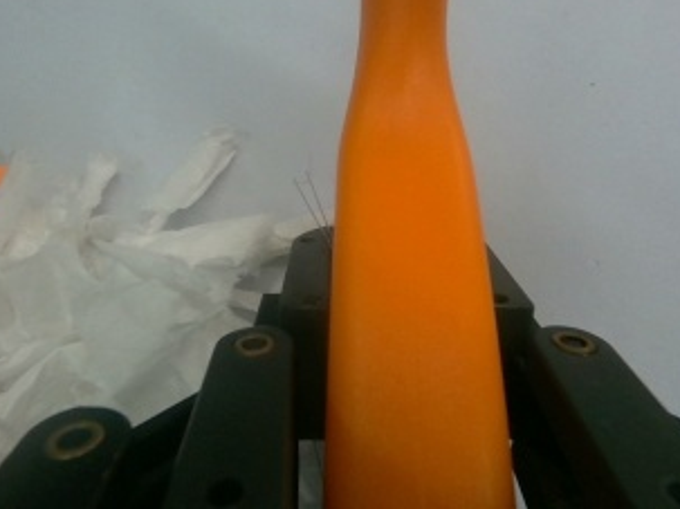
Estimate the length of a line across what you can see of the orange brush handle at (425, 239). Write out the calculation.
Actual span ≈ 2.4 cm
Opposite edges: (335, 239), (483, 239)
Span in pixels = 483 - 335 = 148 px
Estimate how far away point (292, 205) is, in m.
0.152
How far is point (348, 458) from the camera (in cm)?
6.5
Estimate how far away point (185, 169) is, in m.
0.159
